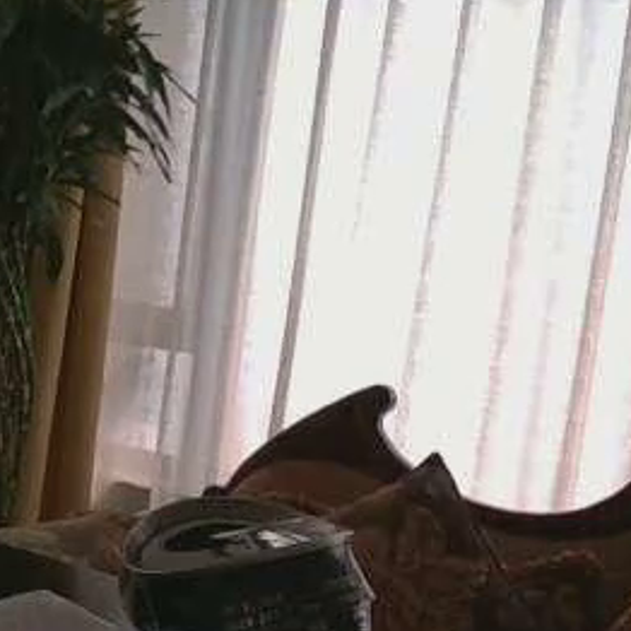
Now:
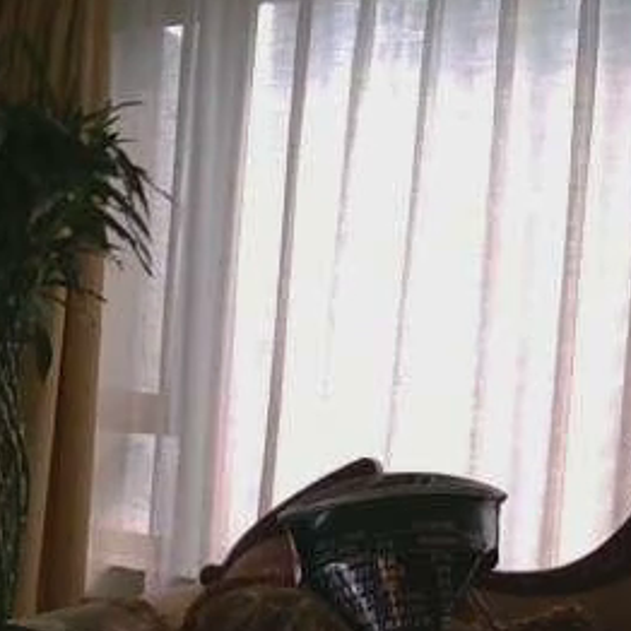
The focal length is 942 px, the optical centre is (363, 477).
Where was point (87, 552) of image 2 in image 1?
[93, 466]
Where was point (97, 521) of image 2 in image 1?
[105, 434]
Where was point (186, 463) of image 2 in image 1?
[198, 382]
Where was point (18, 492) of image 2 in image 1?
[20, 399]
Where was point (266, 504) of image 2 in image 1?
[275, 429]
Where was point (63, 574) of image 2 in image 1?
[68, 486]
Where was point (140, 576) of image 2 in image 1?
[145, 494]
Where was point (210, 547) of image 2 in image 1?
[217, 469]
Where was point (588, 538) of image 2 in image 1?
[606, 483]
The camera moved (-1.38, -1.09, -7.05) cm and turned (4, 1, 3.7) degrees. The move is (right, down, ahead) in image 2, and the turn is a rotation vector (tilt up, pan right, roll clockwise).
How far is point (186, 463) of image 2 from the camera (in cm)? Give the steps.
Same point in image 1: (198, 382)
Lens distortion: small
Without the rotation = (198, 382) rotated by (-4, -1, -3.7) degrees = (178, 459)
Shift in x = 178 - 186 = -8 px, too small to triangulate
Depth by eye: about 268.0 cm
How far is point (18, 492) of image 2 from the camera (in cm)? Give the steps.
Same point in image 1: (20, 399)
Lens distortion: small
Without the rotation = (20, 399) rotated by (-4, -1, -3.7) degrees = (0, 487)
Shift in x = 0 - 18 = -18 px
Pixels from centre = 0 - 363 = -363 px
Depth = (focal length * move right - pixels from centre * move ahead) / shift = (942 * (-1.38) - (-363) * (-7.05)) / (-18) = (-1299.96 - 2559.15) / (-18) = -3859.11 / (-18) = 214.4 cm
